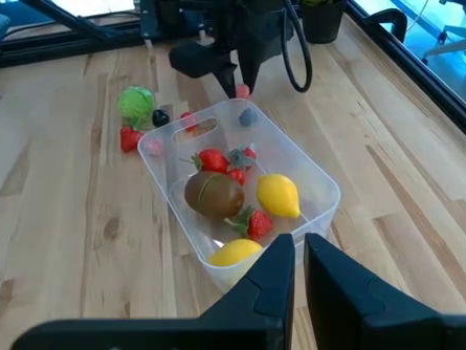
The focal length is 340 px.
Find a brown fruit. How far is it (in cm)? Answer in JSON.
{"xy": [213, 192], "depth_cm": 35.5}
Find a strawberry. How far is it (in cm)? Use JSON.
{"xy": [252, 223], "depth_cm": 33.9}
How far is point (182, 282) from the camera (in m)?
0.347
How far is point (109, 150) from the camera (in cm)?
47.9
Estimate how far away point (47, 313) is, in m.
0.330
